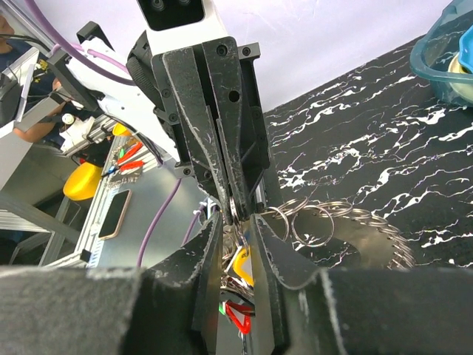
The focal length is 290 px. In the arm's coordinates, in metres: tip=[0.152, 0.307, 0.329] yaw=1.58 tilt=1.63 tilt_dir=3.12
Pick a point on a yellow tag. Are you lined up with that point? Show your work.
Yellow tag: pixel (242, 264)
Going straight down, the gripper lands at: (244, 227)
Gap right in the image ≈ -0.013 m
Gap up in the image ≈ -0.008 m
Image right, in the arm's axes = (cos(yaw), sin(yaw)) = (cos(1.58), sin(1.58)) = (-0.009, 1.000)
Image up, in the arm's axes = (-sin(yaw), cos(yaw)) = (-1.000, -0.009)
Move = gap right × image right + gap up × image up = -0.013 × (-0.009, 1.000) + (-0.008) × (-1.000, -0.009) = (0.008, -0.013) m
Target = tip + move = (0.152, 0.307) + (0.008, -0.013) = (0.160, 0.294) m
Length of the move = √(0.008² + (-0.013)²) = 0.015 m
Lined up (within 0.02 m)? 0.015 < 0.02, so yes
